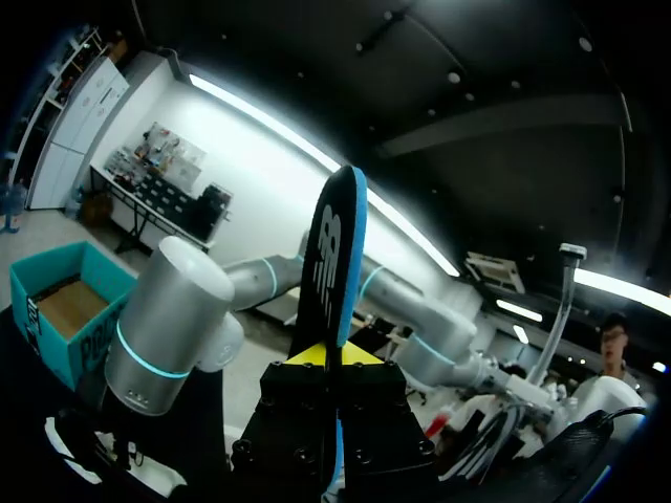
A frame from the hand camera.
The point at x=488, y=200 vs the point at x=233, y=97: how much deeper into the scene is the first?
1. 25 cm 2. 47 cm
2.
33 cm: is the point at x=197, y=274 farther than that from the camera?
1. No 2. Yes
1.
i need the depth for the point at x=359, y=104
1. 244 cm 2. 149 cm
1.
How far from the point at x=233, y=97 is the point at x=359, y=104?
1. 169 cm 2. 264 cm
1.
distance from camera to the point at x=212, y=180?
1. 28 cm 2. 58 cm 3. 122 cm 4. 256 cm
4.
Can you tell how far the point at x=521, y=197 is from the camera?
1. 680 cm 2. 456 cm 3. 306 cm 4. 205 cm
4.
